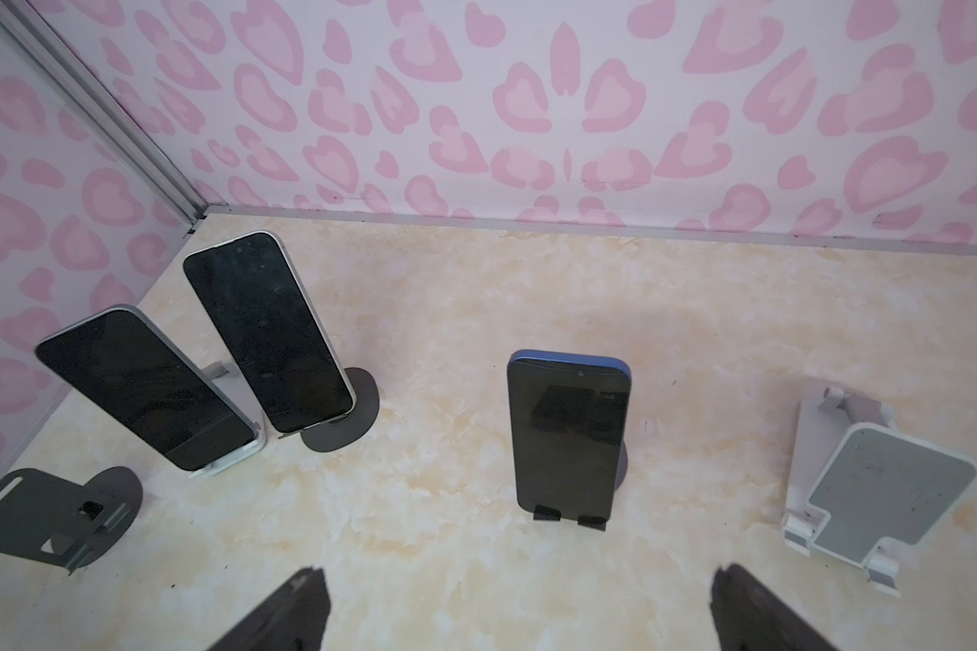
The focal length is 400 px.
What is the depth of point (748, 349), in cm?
37.3
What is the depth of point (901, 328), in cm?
36.2
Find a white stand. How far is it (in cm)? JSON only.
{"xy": [876, 484], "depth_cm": 24.7}
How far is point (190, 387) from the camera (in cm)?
33.7
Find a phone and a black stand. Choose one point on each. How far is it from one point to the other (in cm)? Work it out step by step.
Phone: at (110, 355), depth ≈ 30.3 cm
Black stand: at (54, 522), depth ≈ 33.2 cm
Difference in the image plane ≈ 14.8 cm
Depth difference = 33.2 − 30.3 = 2.9 cm
Straight-line distance = √(difference in the image plane² + depth difference²) = √(14.8² + 2.9²) = 15.1 cm
